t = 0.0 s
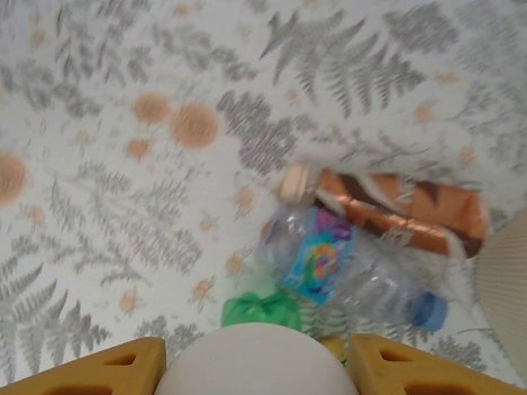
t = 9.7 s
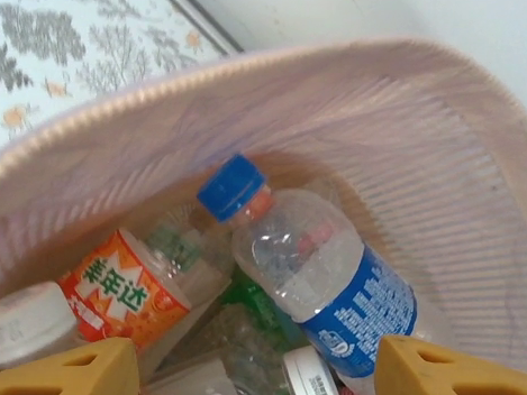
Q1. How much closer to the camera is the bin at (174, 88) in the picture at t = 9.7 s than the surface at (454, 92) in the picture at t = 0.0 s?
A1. 317 mm.

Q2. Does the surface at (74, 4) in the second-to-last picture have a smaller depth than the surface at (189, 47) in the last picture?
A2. Yep.

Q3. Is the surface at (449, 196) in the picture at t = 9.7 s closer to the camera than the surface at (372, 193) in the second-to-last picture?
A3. Yep.

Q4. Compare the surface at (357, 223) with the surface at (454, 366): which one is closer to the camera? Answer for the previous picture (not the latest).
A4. The surface at (454, 366).

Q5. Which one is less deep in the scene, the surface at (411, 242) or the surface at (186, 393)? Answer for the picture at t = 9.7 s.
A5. The surface at (186, 393).

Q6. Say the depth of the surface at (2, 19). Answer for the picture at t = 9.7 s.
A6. Roughly 376 mm.

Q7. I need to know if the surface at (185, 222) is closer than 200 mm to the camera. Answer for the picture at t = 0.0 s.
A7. Nope.

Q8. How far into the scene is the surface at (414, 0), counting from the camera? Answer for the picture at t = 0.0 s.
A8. Roughly 432 mm.

